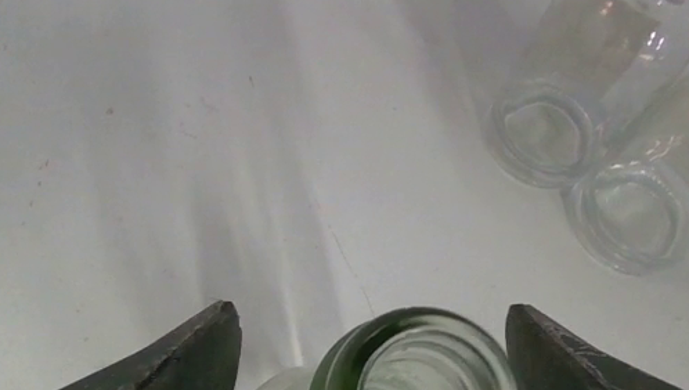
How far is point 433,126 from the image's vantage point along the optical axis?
472 mm

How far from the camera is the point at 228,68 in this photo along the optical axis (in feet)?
1.55

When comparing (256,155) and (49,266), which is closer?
(49,266)

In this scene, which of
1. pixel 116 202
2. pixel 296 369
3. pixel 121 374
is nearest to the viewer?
pixel 121 374

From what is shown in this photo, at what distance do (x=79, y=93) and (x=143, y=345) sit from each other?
0.642ft

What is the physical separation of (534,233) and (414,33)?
0.20 metres

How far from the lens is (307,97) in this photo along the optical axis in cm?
47.0

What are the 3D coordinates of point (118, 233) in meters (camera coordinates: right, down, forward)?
(-0.149, 0.026, 0.399)

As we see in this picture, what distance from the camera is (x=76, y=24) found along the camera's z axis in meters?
0.48

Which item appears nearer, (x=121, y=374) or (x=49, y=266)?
(x=121, y=374)

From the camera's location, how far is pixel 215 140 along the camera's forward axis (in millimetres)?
442

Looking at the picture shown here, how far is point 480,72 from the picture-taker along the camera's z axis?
19.91 inches

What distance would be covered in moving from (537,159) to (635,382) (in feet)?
1.27

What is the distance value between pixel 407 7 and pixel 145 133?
0.811ft

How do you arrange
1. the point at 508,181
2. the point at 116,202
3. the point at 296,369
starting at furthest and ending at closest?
1. the point at 508,181
2. the point at 116,202
3. the point at 296,369

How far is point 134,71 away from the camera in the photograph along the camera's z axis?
0.46m

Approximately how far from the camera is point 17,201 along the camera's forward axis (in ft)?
1.31

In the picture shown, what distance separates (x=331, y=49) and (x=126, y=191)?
0.650 feet

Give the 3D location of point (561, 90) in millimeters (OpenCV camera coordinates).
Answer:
(152, -73, 417)

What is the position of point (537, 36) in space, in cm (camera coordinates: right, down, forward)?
(13.2, -10.7, 40.8)

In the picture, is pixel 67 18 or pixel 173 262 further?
pixel 67 18

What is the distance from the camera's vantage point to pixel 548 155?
45.3cm

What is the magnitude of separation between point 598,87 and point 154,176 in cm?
30.5
